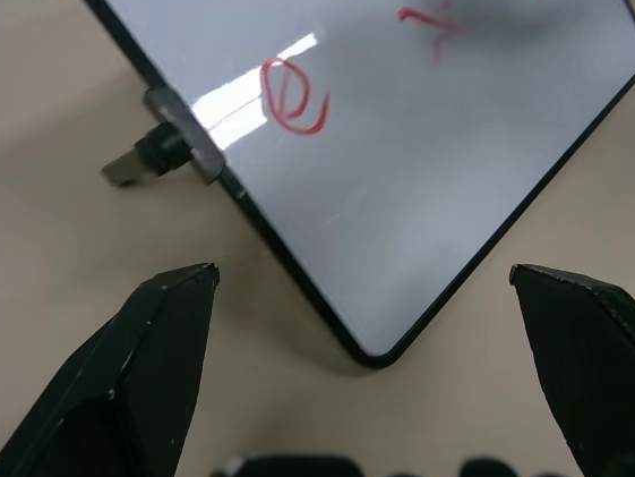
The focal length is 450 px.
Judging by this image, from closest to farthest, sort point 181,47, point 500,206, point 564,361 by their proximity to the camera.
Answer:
point 564,361 < point 181,47 < point 500,206

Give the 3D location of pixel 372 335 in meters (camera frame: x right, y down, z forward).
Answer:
(0.019, 0.034, 0.154)

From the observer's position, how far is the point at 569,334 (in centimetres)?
7.9

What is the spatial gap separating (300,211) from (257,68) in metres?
0.050

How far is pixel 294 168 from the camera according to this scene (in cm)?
15.3

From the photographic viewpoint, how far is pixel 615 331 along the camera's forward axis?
0.068 meters

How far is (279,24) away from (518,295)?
0.119 meters

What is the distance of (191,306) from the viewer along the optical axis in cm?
8.7

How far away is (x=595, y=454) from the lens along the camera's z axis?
0.234ft

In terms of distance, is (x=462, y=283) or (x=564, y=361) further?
(x=462, y=283)

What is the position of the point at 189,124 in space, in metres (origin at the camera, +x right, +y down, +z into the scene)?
(-0.039, -0.035, 0.138)

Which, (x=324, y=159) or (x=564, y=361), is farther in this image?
(x=324, y=159)

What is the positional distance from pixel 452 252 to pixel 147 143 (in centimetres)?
11.7

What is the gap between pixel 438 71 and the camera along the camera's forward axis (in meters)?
0.188

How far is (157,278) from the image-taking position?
8.5 cm

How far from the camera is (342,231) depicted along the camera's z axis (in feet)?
0.514

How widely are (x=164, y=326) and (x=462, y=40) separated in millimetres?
183

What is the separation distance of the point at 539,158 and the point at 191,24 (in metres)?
0.163

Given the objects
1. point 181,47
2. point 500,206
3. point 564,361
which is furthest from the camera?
point 500,206

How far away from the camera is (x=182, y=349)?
80 millimetres

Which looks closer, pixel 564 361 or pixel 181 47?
pixel 564 361

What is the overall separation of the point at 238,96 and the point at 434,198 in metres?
0.083

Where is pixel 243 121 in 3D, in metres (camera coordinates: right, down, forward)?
(-0.024, -0.038, 0.147)
